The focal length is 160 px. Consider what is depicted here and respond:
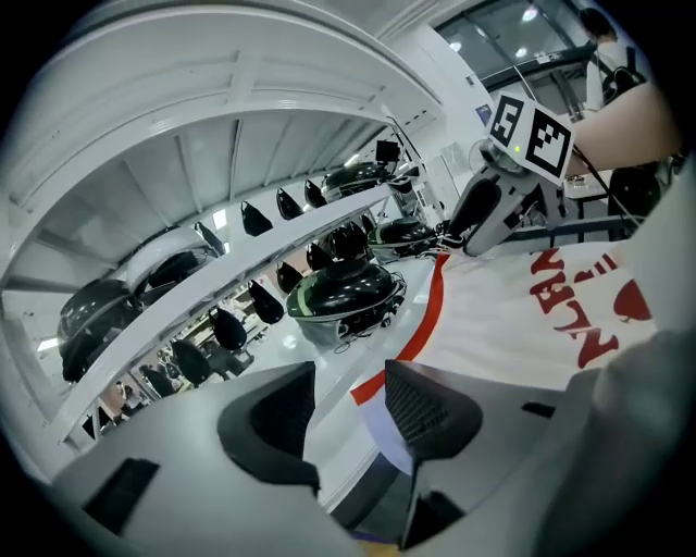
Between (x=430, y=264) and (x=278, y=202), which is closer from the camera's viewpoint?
(x=430, y=264)

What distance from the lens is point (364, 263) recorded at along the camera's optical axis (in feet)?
1.917

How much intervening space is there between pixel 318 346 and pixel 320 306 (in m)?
0.186

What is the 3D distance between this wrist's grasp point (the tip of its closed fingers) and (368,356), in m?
0.385

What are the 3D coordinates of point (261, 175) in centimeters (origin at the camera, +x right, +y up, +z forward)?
(-52.2, 62.7, 83.8)

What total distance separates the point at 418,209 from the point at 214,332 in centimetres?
448.2

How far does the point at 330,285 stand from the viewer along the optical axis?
1.768 feet

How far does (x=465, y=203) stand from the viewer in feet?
0.633

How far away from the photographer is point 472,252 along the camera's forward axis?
0.583ft

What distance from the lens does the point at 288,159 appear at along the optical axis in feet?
2.724

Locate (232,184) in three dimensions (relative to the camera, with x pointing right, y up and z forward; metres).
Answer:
(-0.628, 0.515, 0.716)

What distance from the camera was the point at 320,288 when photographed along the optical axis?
0.542 metres

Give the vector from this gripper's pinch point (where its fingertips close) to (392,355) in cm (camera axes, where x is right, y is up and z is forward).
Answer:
(11.6, -16.0, 31.6)

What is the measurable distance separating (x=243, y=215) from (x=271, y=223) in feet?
0.566

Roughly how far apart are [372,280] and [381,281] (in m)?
0.031

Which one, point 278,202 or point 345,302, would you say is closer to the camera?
point 345,302

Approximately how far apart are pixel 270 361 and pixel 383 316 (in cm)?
53.1

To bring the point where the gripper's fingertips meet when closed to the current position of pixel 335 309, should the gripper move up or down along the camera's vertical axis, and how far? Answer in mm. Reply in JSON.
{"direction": "down", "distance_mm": 43}

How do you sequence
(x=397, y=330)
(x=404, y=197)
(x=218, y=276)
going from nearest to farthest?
(x=218, y=276) → (x=397, y=330) → (x=404, y=197)

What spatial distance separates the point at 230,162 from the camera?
55.7 centimetres

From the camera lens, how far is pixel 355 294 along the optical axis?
0.514 metres

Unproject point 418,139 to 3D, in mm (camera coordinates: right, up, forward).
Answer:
(1622, 3197, 2941)

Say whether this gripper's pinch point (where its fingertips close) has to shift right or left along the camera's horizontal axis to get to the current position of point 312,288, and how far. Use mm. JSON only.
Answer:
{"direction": "left", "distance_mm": 126}

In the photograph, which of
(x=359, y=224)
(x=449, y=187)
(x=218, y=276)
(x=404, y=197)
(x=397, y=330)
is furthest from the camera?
(x=404, y=197)

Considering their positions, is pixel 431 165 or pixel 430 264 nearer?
pixel 430 264

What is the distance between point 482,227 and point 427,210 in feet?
12.723

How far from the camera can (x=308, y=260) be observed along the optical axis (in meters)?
1.045
